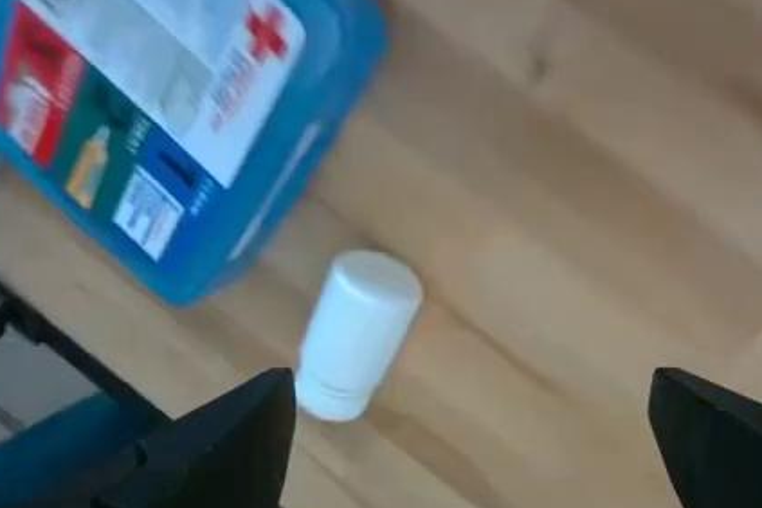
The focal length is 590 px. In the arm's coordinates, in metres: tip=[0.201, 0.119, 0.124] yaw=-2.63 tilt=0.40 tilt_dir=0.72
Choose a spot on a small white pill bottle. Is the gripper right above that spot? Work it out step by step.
Small white pill bottle: at (355, 330)
Spot straight below the gripper: (596, 210)
Error right in the picture: about -0.082 m
Error up in the picture: about -0.046 m
Picture right, in the arm's axes = (cos(yaw), sin(yaw)) = (cos(-2.63), sin(-2.63)) = (-0.872, -0.490)
Picture up, in the arm's axes = (-sin(yaw), cos(yaw)) = (0.490, -0.872)
Move = error right * picture right + error up * picture up = -0.082 * (-0.872, -0.490) + (-0.046) * (0.490, -0.872) = (0.049, 0.080) m
Target = tip + move = (0.201, 0.119) + (0.049, 0.080) = (0.250, 0.199) m
Distance to move = sqrt(0.049^2 + 0.080^2) = 0.094 m
Lined up (within 0.02 m)? 0.094 >= 0.02, so no
